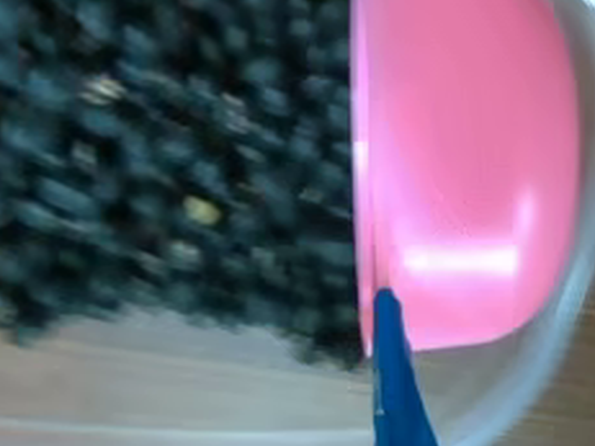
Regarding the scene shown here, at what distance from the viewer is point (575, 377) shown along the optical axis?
0.285m

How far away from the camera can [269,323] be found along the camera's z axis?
19.8 centimetres

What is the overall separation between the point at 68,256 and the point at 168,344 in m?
0.064

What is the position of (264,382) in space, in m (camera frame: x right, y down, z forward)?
(-0.008, 0.046, 0.244)

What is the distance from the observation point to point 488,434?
279mm

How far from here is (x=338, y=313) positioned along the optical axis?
7.79 inches

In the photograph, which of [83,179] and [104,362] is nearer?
[83,179]

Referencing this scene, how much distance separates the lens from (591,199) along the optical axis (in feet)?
0.852

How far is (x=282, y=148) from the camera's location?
0.181 meters

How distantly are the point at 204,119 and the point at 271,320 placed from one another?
5.1cm

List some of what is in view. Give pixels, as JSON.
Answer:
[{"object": "scoop", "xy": [470, 137]}]

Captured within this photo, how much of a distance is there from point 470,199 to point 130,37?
7.2cm

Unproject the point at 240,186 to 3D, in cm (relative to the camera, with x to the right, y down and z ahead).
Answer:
(-1.1, -0.8, 18.2)

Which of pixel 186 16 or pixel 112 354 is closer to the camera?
pixel 186 16

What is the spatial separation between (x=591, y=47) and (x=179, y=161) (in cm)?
13.7

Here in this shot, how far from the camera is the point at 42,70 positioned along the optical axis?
0.150 metres

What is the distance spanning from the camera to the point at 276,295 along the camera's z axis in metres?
0.194
